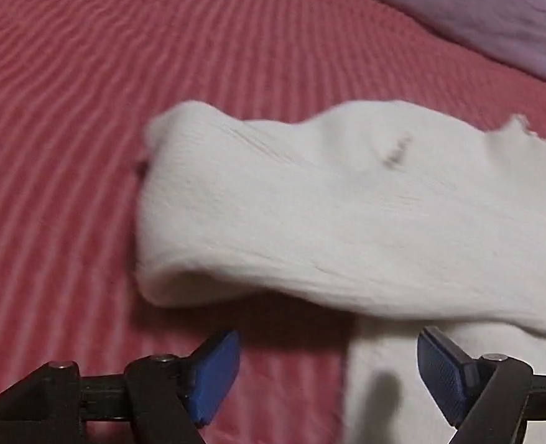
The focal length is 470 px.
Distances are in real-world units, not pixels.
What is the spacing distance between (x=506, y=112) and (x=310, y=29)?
21.6 centimetres

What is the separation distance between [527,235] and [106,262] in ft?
0.700

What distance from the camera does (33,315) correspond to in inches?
6.46

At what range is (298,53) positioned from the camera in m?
0.375

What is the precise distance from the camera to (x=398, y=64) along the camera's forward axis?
0.423m

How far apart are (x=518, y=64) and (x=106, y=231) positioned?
576mm

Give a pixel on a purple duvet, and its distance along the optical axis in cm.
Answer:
(543, 0), 52.9 cm

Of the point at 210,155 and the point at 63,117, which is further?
the point at 63,117

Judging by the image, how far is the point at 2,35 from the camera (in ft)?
0.969

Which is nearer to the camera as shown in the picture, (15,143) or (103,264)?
(103,264)

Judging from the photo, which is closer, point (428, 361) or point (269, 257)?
point (428, 361)

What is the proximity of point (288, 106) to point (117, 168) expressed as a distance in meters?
0.130

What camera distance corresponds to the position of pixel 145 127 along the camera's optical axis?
25.8cm

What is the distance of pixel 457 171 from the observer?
29.3 centimetres

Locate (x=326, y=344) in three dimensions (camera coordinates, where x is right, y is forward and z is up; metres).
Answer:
(0.021, 0.185, -0.050)

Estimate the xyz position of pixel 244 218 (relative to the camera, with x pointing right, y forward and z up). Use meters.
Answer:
(-0.011, 0.175, 0.001)

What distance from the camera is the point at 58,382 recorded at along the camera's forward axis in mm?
88

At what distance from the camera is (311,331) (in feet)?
0.615

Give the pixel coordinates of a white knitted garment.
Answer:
[387, 211]
